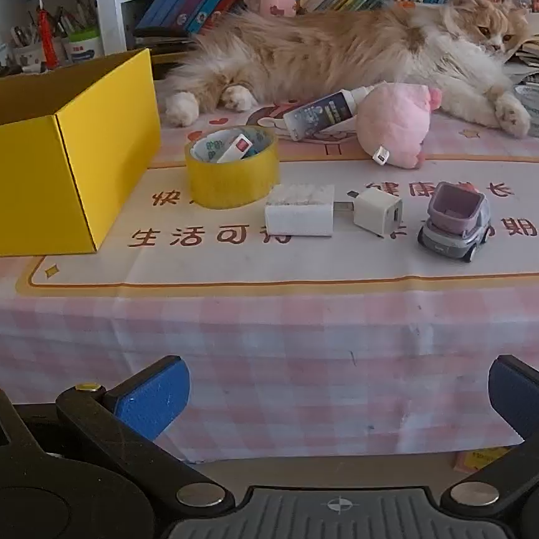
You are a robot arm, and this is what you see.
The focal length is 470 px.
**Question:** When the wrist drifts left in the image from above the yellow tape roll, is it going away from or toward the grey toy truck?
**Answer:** away from

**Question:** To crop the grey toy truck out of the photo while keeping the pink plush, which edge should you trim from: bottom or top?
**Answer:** bottom

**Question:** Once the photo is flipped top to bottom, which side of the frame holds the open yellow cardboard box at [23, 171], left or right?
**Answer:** left

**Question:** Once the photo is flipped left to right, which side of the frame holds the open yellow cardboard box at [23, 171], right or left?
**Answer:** right

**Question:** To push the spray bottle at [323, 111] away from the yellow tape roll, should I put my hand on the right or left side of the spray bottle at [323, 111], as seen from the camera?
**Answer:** left

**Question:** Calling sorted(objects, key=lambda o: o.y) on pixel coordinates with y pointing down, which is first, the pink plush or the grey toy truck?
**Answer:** the pink plush

